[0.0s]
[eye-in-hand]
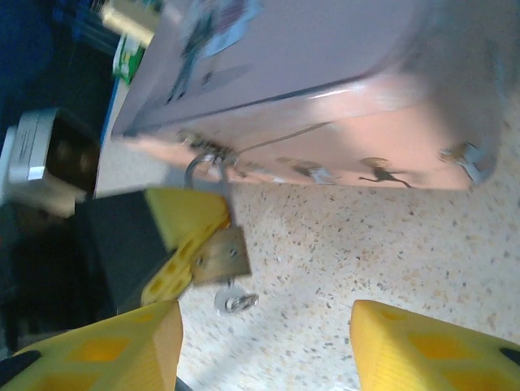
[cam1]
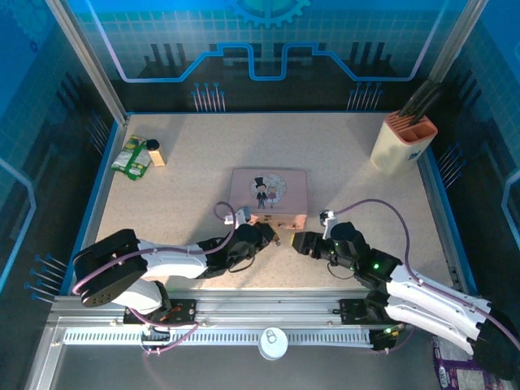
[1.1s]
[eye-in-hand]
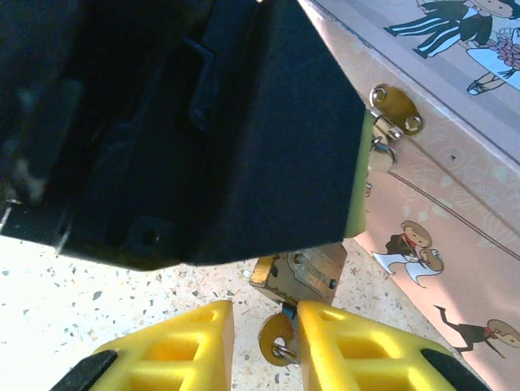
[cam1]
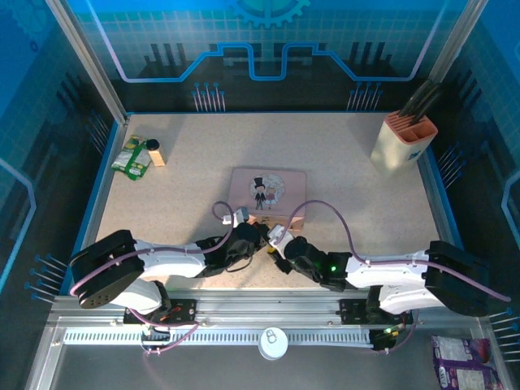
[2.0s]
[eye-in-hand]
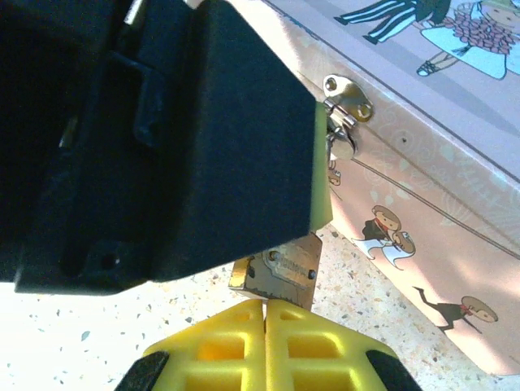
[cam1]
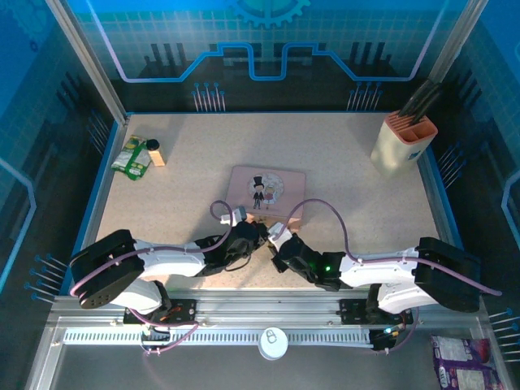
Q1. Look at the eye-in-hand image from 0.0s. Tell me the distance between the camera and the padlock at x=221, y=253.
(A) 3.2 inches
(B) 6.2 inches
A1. (B) 6.2 inches

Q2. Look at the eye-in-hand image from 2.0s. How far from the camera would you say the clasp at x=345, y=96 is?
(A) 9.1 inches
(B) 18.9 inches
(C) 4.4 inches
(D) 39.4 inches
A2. (C) 4.4 inches

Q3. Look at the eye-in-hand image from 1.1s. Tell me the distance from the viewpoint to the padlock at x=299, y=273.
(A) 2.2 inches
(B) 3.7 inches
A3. (B) 3.7 inches

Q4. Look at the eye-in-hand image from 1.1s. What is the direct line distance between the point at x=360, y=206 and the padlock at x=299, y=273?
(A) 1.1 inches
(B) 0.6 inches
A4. (A) 1.1 inches

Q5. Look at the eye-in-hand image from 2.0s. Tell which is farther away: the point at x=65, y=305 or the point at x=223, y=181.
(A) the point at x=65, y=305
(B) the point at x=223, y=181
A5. (A) the point at x=65, y=305

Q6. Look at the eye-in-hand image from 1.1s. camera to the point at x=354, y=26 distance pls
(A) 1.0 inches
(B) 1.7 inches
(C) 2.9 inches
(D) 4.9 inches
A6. (D) 4.9 inches

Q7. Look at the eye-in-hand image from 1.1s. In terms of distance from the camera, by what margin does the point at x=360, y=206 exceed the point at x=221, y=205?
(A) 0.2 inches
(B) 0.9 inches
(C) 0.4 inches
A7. (B) 0.9 inches

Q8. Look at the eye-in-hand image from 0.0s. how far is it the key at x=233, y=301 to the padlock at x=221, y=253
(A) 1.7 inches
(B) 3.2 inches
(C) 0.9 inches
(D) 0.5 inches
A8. (C) 0.9 inches

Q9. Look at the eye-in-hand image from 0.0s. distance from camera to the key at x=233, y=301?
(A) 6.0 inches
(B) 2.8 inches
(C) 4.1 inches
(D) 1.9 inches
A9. (A) 6.0 inches

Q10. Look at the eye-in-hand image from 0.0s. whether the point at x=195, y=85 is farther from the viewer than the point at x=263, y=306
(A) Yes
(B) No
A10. (B) No

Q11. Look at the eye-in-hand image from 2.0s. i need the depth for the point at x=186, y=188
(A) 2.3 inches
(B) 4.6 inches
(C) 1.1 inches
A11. (A) 2.3 inches

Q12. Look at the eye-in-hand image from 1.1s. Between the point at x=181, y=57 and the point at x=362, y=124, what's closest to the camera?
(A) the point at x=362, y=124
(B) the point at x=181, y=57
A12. (B) the point at x=181, y=57

